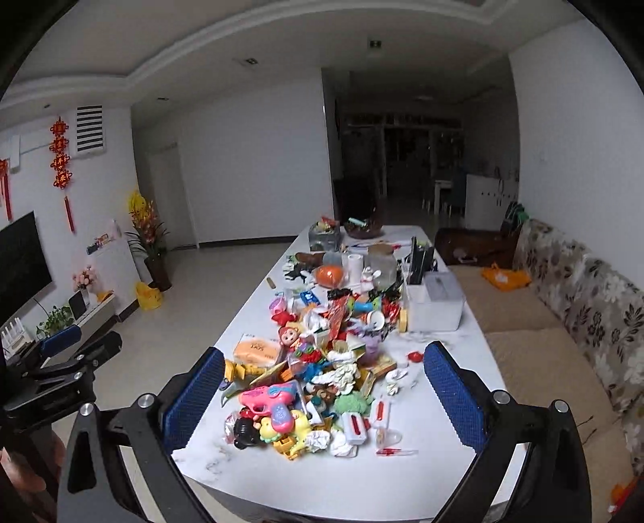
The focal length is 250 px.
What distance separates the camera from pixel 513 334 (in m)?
1.043

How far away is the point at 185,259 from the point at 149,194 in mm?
1609

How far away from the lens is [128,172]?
2.115m

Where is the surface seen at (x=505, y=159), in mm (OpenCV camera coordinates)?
(3187, -2118, 3112)

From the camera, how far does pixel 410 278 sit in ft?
2.435

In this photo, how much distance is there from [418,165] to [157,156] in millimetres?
6273

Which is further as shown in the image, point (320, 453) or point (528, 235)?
point (528, 235)

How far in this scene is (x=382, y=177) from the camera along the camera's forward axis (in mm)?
6168

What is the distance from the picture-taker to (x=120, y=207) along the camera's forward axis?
2.091 metres

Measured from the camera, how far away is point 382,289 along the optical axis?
0.816 m

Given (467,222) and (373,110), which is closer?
(467,222)

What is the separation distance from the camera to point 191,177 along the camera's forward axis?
11.133 ft

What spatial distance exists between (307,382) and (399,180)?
22.299 ft

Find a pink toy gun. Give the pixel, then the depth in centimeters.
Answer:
(274, 398), 41.9 centimeters

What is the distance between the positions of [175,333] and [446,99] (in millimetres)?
6696

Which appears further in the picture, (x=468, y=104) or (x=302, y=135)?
(x=468, y=104)

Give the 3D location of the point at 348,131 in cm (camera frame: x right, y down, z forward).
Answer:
(54.5, -331.2, 481.0)

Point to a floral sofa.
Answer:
[584, 306]

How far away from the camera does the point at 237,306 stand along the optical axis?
7.357 ft
